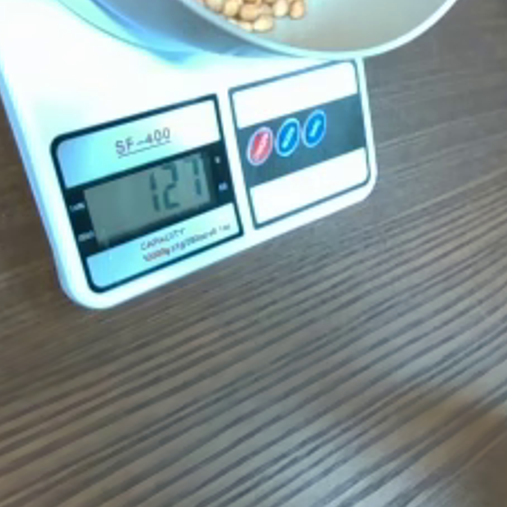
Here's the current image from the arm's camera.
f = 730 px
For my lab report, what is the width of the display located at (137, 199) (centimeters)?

2.1 centimeters

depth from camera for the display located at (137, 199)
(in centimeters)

25.5 centimeters

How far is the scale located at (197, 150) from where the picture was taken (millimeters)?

267 millimeters

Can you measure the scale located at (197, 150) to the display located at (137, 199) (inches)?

1.2 inches

